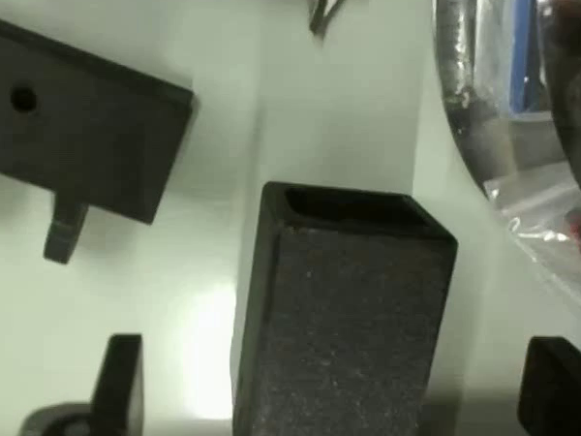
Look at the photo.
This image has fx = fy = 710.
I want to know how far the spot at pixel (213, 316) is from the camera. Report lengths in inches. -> 8.7in
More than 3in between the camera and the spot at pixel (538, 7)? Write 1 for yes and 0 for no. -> 1
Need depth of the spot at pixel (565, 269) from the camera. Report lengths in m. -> 0.207m
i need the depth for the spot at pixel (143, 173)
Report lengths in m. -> 0.169m
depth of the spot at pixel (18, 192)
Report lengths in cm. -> 20.1cm
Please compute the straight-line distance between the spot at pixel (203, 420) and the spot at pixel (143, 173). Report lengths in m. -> 0.099m
